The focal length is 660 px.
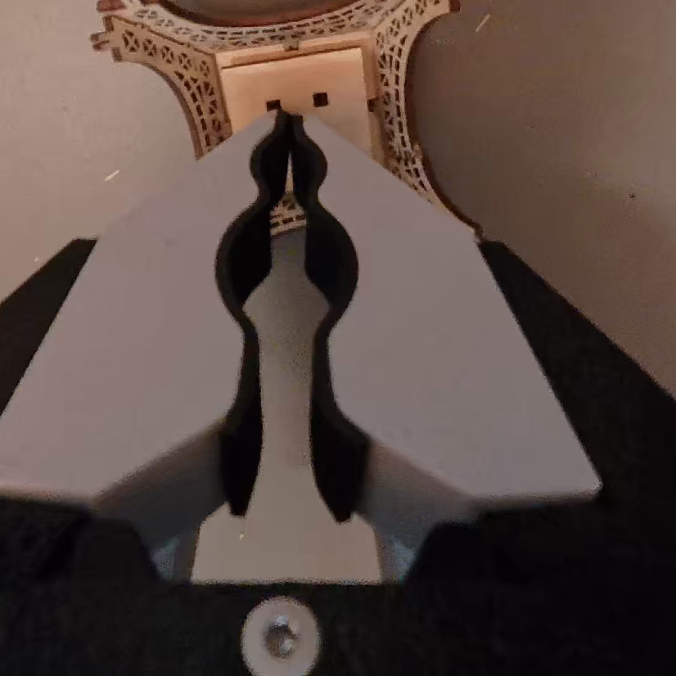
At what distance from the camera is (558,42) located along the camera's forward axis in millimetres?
151

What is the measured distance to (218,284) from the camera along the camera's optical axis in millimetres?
89

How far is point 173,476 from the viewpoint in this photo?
0.232 ft

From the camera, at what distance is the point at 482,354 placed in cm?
8.3

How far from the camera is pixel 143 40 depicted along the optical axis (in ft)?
0.401

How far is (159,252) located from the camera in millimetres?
93

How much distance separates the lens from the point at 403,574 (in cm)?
8.9

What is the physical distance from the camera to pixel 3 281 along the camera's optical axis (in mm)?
173

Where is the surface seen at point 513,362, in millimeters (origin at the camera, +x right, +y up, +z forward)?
(20, -1, 83)

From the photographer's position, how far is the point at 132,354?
0.260ft
